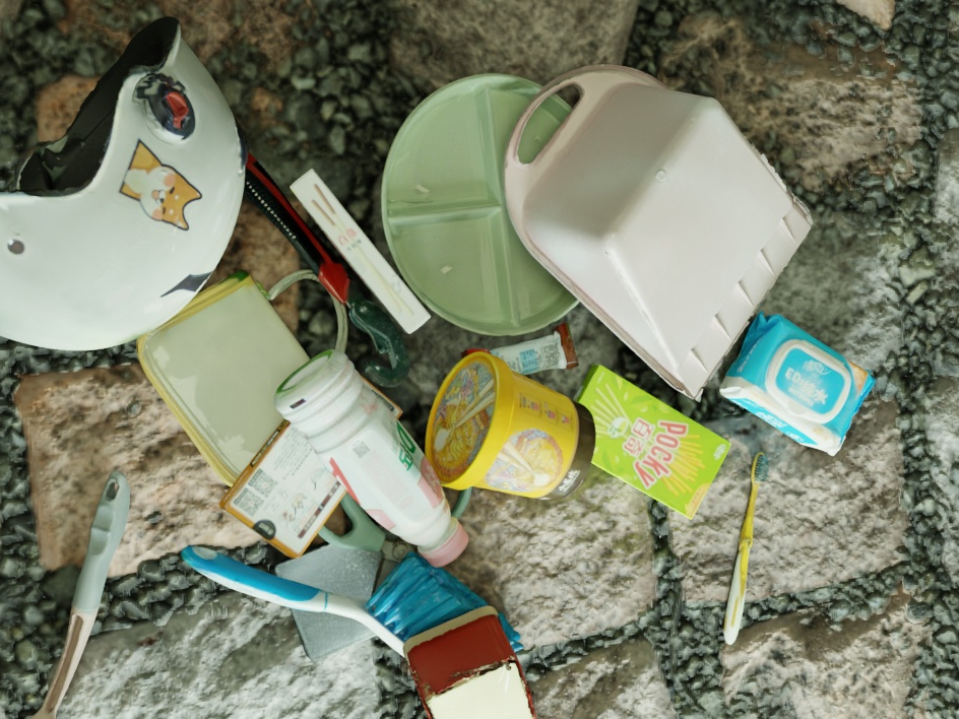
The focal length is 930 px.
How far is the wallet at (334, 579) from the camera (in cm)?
83.8
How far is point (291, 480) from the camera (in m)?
0.76
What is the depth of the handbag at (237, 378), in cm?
81.0
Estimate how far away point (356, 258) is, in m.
0.79
